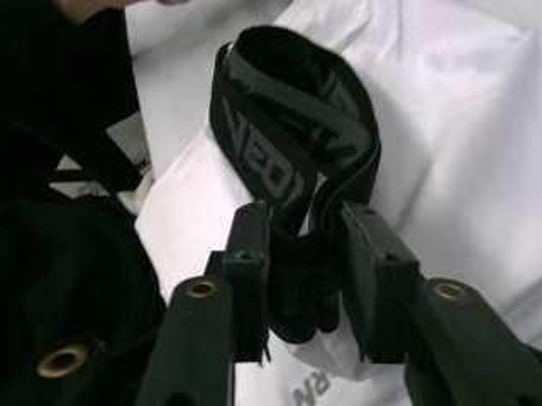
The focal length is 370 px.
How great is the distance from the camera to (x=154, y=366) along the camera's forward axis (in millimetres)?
52

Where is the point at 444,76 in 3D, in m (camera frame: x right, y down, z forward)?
(0.086, -0.063, 0.183)

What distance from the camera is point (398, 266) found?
7.3 cm

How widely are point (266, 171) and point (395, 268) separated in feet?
0.305

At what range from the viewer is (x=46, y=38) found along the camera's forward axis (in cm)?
32.6

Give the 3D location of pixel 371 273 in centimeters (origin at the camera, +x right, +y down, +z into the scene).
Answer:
(2.1, 1.5, 7.7)

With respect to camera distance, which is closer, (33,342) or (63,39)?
(33,342)

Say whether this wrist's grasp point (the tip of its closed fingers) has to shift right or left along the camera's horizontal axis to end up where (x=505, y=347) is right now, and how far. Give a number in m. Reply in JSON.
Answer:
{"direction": "right", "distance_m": 0.028}

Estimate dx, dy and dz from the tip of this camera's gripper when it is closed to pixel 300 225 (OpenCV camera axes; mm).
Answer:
(2, 1, 9)

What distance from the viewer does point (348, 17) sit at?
231 millimetres

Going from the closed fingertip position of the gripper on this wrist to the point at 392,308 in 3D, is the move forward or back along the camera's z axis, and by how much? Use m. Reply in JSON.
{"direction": "back", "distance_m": 0.037}

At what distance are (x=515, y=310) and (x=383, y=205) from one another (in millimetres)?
64

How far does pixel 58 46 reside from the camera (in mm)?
336

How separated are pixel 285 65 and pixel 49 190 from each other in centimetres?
145.2

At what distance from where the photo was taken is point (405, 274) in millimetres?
73

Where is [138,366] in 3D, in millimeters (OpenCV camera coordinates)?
(-23, 28, 63)

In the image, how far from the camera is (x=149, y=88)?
0.339 m

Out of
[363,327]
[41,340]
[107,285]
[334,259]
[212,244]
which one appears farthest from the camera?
[107,285]

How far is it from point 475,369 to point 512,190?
0.117 m

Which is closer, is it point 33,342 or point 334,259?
point 334,259

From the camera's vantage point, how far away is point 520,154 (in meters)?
0.148

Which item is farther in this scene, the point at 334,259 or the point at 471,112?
the point at 471,112

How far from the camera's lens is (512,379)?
0.163 ft

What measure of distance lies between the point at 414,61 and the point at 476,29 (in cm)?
3.2

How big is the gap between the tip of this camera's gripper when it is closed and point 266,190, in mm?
51

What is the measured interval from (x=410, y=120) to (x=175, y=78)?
220 mm

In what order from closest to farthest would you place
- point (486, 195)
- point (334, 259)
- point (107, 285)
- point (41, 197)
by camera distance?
point (334, 259)
point (486, 195)
point (107, 285)
point (41, 197)
